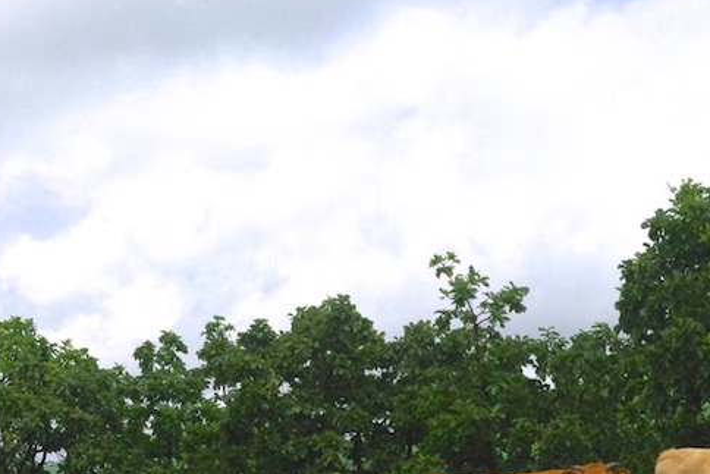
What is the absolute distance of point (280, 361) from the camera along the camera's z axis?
29829 mm

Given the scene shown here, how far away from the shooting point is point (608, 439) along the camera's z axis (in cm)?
2699

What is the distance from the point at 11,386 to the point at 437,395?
1349 centimetres

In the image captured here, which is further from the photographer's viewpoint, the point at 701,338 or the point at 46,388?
the point at 46,388

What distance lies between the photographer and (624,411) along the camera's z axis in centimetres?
2554

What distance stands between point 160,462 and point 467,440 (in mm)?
8815

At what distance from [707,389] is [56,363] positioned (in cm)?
1959

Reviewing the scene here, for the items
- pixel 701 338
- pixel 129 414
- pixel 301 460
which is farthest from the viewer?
pixel 129 414

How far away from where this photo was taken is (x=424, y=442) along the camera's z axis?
27.9m

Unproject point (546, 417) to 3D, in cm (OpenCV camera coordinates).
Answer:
(400, 380, 2805)

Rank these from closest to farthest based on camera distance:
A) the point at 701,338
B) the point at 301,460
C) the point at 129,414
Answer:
the point at 701,338
the point at 301,460
the point at 129,414

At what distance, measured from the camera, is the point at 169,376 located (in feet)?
116

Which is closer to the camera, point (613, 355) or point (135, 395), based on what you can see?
point (613, 355)

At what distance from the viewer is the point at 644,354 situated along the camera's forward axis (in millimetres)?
24764

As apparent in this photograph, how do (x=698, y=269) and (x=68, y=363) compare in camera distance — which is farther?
(x=68, y=363)

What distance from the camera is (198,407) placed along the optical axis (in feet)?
103

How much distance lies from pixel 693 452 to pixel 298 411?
507 inches

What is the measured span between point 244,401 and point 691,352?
1002 centimetres

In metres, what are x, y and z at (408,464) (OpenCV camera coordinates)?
(1.09, 4.75, 27.48)

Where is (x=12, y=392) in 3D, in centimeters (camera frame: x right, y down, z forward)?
(-937, 428, 3492)

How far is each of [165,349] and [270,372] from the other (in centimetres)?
790

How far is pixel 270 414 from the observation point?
95.8ft

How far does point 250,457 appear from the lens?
94.2 ft
